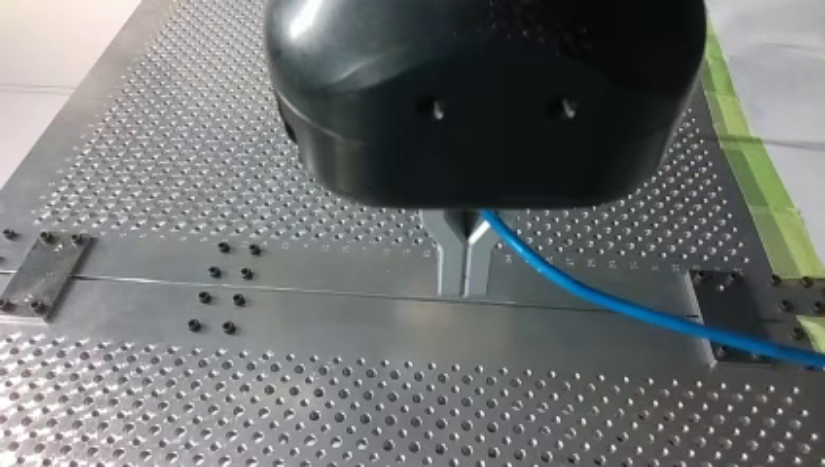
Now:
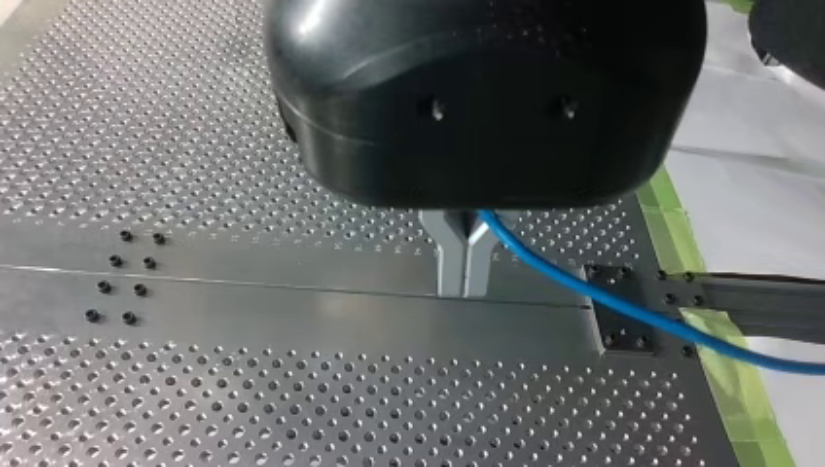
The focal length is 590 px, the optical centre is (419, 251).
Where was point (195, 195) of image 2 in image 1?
[287, 207]
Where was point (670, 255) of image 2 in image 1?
[783, 259]
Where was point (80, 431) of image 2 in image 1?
[185, 438]
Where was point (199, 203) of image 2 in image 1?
[291, 214]
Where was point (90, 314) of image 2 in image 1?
[192, 324]
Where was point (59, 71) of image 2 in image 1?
[157, 90]
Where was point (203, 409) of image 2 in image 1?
[301, 418]
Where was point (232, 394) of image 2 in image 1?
[329, 403]
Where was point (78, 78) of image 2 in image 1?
[175, 97]
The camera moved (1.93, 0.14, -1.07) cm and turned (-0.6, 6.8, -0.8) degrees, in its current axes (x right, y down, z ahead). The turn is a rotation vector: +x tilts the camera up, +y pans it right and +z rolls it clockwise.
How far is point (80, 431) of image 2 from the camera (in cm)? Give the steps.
Same point in image 1: (185, 438)
Lens distortion: small
Without the rotation = (185, 438) rotated by (0.6, -6.8, 0.8) degrees = (98, 438)
Shift in x = 98 - 80 = 18 px
Pixels from centre = 98 - 419 = -321 px
Depth = (focal length · move right - pixels from centre · move ahead) / shift = (590 · 1.93 - (-321) · (-1.07)) / 18 = (1138.7 - 343.47) / 18 = 795.23 / 18 = 44.2 cm
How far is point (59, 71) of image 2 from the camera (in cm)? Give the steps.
Same point in image 1: (157, 90)
Lens distortion: small
Without the rotation = (157, 90) rotated by (0.6, -6.8, 0.8) degrees = (70, 69)
Shift in x = 70 - 59 = 11 px
Pixels from centre = 70 - 419 = -349 px
Depth = (focal length · move right - pixels from centre · move ahead) / shift = (590 · 1.93 - (-349) · (-1.07)) / 11 = (1138.7 - 373.43) / 11 = 765.27 / 11 = 69.6 cm
